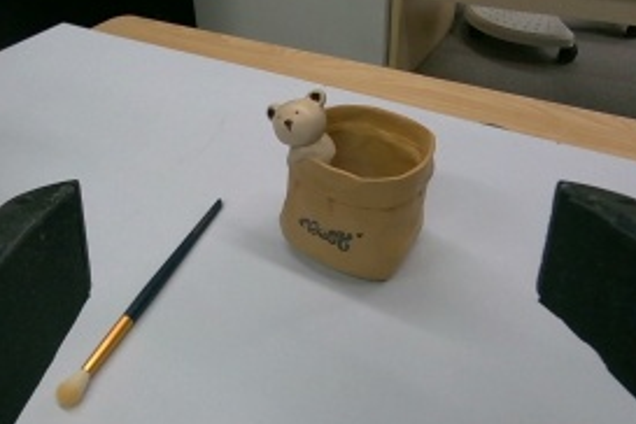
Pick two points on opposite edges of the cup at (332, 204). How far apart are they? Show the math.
Real size ≈ 9.3 cm
Opposite edges: (316, 260), (362, 106)
Size in pixels = √((362 − 316)² + (260 − 106)²) = 161 px
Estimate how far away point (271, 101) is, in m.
0.465
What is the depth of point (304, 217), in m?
0.284
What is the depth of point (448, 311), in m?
0.268
